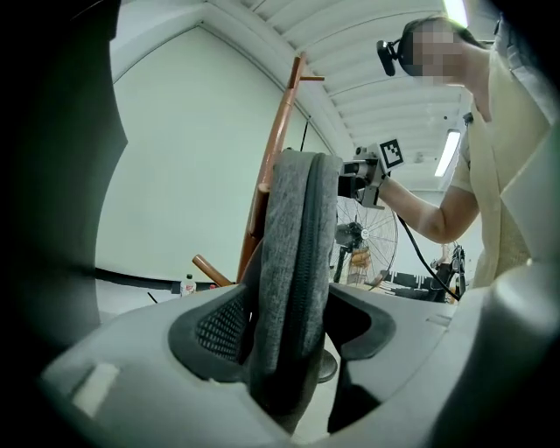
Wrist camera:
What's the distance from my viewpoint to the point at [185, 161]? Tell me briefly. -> The camera is separated from the point at [185, 161] by 0.671 m.
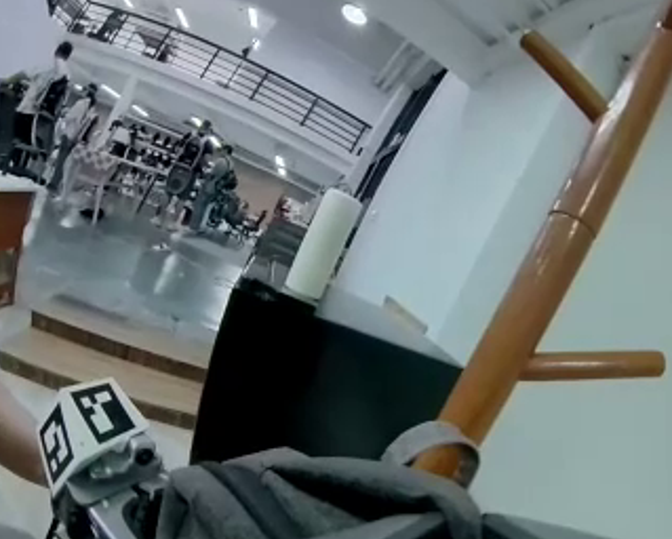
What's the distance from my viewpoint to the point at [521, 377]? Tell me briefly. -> The camera is separated from the point at [521, 377] by 0.156 m.
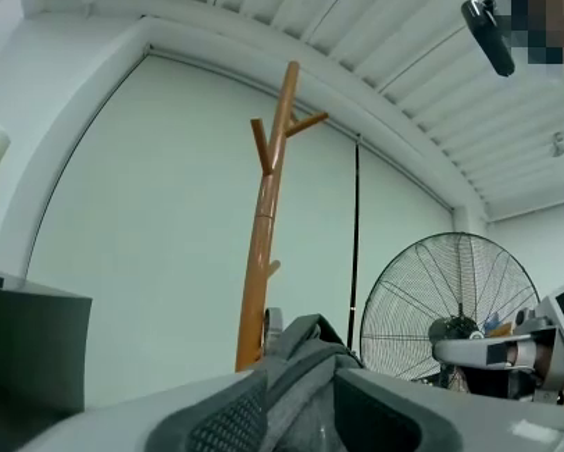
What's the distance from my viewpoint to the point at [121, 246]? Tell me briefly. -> The camera is separated from the point at [121, 246] by 0.807 m.
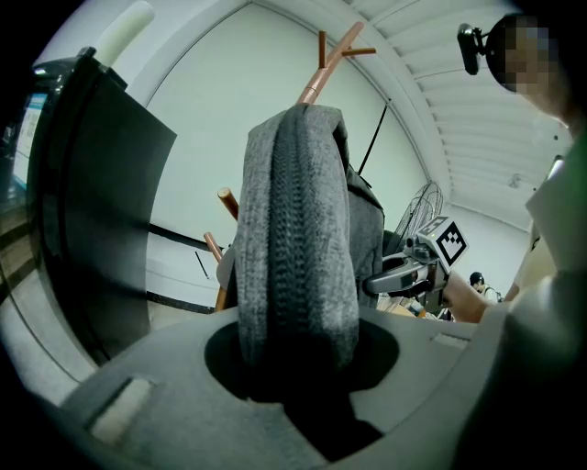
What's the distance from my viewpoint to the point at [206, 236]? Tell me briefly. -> The camera is separated from the point at [206, 236] by 0.255 m.
